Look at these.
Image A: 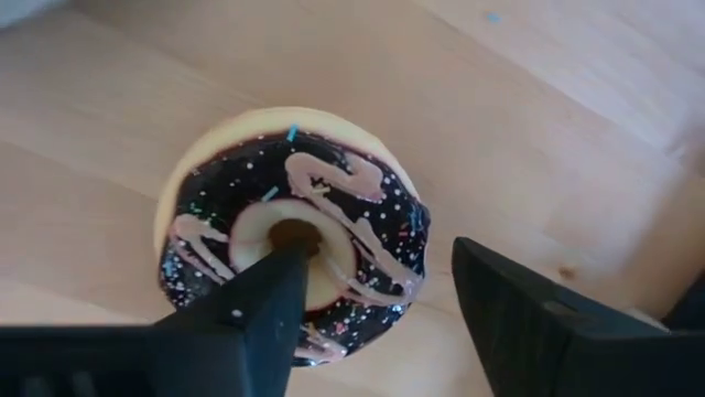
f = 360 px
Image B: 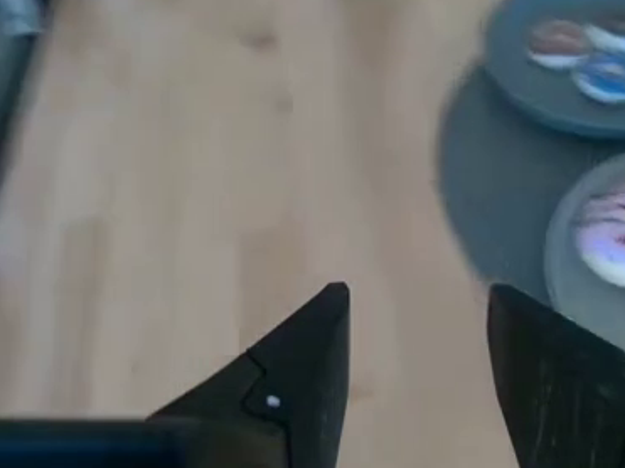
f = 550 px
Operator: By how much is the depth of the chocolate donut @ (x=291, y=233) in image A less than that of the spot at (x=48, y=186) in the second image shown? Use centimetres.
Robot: 36 cm
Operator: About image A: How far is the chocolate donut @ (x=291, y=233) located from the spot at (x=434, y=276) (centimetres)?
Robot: 7 cm
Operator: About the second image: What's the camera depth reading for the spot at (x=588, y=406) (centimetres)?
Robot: 7 cm
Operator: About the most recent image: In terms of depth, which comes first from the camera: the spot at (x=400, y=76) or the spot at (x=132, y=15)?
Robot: the spot at (x=400, y=76)
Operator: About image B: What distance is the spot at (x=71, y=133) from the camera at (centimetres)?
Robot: 49 cm
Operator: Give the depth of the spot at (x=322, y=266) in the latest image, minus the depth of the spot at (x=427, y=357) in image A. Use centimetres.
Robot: 21 cm
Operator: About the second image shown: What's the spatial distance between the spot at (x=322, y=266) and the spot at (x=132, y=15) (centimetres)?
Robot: 39 cm
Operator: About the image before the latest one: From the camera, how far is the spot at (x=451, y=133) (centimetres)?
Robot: 13 cm
